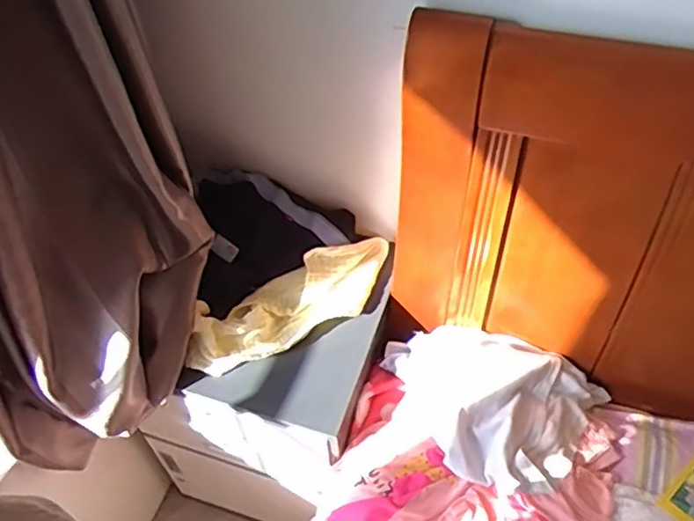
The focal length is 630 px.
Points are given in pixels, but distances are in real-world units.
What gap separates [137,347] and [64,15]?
1.452ft

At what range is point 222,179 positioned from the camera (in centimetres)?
108.9

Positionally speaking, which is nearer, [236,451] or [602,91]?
[602,91]

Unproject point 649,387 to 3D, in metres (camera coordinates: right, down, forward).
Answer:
(0.485, 0.204, 1.002)

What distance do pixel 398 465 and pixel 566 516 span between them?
9.73 inches

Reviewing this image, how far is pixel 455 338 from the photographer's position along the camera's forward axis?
1.02m

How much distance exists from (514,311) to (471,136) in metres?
0.31

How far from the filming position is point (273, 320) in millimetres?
1017

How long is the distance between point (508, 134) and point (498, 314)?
31.7 centimetres

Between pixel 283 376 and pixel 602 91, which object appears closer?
pixel 602 91

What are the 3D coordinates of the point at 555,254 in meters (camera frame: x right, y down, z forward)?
(0.295, -0.008, 0.886)

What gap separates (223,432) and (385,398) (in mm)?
299

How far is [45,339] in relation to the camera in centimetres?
80.5

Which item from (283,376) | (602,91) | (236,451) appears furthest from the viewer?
(236,451)

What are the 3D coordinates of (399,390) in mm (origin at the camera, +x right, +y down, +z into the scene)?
(85, 210, 1010)

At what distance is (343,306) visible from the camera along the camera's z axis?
104.4 cm

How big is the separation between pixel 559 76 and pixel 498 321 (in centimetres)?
41.7

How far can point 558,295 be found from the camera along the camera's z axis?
922 millimetres

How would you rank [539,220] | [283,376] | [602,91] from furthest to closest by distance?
[283,376]
[539,220]
[602,91]

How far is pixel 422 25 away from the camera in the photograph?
0.75 m

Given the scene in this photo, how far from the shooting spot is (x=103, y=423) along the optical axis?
36.60 inches

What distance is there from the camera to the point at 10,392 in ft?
2.99
